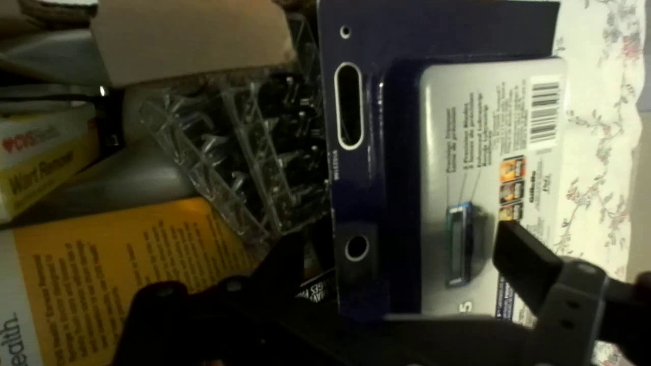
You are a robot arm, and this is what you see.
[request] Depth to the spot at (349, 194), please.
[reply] 13.5 cm
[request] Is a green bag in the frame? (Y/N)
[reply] N
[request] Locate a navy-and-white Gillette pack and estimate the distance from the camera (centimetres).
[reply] (376, 193), 14.0 cm
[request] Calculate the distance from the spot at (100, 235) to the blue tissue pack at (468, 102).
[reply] Not in frame
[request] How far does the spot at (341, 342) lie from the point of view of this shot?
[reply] 8.0 cm
